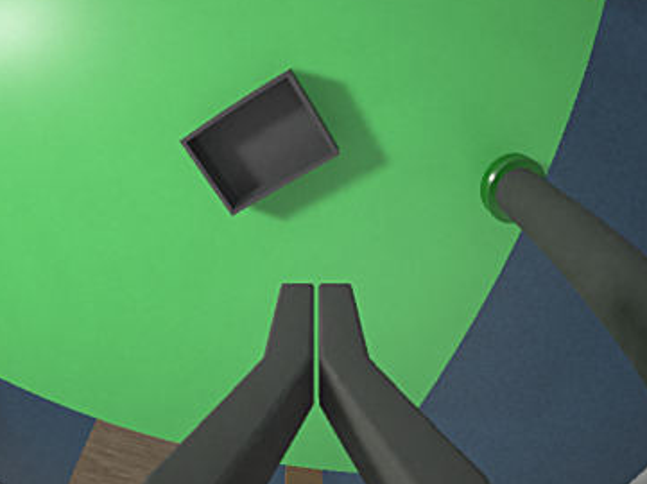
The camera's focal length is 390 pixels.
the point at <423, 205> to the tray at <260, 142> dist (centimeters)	21.1
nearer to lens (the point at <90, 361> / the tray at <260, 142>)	tray at <260, 142>
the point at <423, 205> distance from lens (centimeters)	46.7
